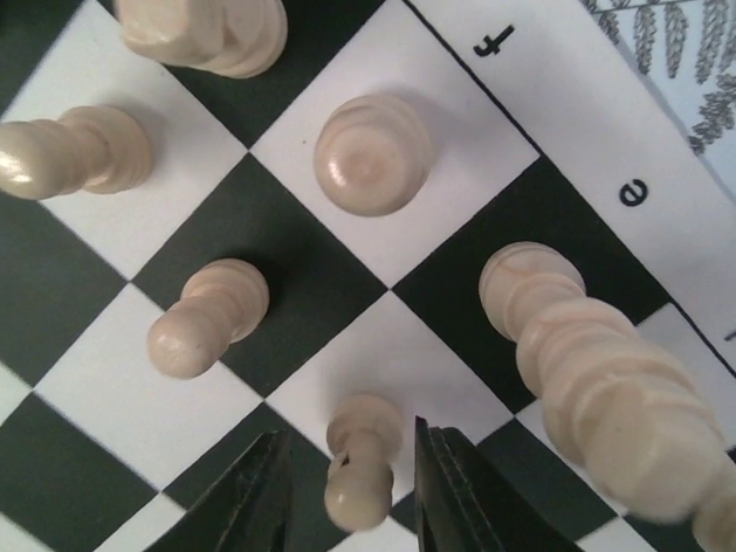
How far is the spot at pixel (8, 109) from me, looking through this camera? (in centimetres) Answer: 9.1 cm
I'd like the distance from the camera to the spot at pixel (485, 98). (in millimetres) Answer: 87 mm
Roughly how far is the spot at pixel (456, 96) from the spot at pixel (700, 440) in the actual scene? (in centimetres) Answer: 6.4 cm
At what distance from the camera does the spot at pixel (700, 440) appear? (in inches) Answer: 1.8 in
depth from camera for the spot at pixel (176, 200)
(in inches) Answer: 3.7 in
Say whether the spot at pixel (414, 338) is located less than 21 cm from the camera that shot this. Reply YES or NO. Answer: YES
